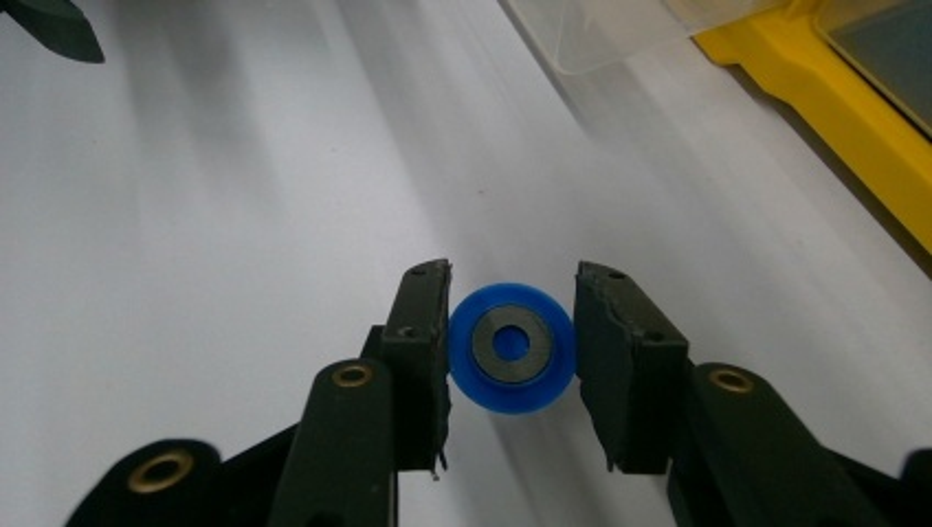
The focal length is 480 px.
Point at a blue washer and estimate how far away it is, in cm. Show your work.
Position in the image: (508, 398)
Edges: (512, 284), (512, 411)
Size in the image = 411 - 284 = 127 px
Actual size ≈ 2.3 cm
Distance = focal length · actual size / size in the image = 480 · 2.3 / 127 = 8.7 cm
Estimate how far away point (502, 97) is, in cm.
18.4
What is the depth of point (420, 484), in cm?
12.8
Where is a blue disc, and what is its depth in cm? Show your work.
Position in the image: (508, 321)
Edges: (512, 284), (512, 411)
Size in the image = 411 - 284 = 127 px
Actual size ≈ 2.3 cm
Distance = focal length · actual size / size in the image = 480 · 2.3 / 127 = 8.7 cm
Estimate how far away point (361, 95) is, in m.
0.187
